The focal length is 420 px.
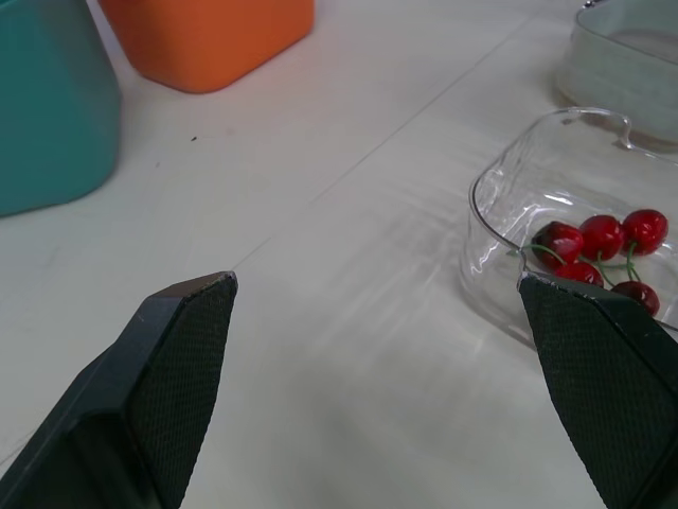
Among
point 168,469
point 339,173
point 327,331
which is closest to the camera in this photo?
point 168,469

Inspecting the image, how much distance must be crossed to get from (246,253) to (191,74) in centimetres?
24.9

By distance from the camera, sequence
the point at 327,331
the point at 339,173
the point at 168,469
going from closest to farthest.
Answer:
the point at 168,469
the point at 327,331
the point at 339,173

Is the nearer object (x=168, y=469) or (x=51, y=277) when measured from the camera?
(x=168, y=469)

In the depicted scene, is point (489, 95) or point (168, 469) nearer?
point (168, 469)

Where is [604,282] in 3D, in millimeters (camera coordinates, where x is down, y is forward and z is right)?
(20, 275, 174)

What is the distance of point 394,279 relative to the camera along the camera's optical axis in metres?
0.285

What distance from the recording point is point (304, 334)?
0.849 ft

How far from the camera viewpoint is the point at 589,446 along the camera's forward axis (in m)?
0.075

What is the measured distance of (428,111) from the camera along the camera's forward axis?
1.361 ft

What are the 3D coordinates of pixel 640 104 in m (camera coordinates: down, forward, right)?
(-0.123, 0.345, 0.248)

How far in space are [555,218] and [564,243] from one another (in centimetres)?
5.0

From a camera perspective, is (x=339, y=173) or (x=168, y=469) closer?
(x=168, y=469)

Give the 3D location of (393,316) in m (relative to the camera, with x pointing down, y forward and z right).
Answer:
(0.040, 0.266, 0.033)

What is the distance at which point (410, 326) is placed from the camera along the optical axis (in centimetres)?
26.1

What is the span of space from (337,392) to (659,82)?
342 millimetres

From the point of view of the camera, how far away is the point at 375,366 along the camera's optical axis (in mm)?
244

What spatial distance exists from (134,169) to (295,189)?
0.153 meters

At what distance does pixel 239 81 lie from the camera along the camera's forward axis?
47.1 centimetres

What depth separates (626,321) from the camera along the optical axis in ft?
0.228

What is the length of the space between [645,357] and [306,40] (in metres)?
0.555

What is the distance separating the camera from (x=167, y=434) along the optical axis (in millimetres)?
65

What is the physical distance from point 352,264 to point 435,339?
0.078 m
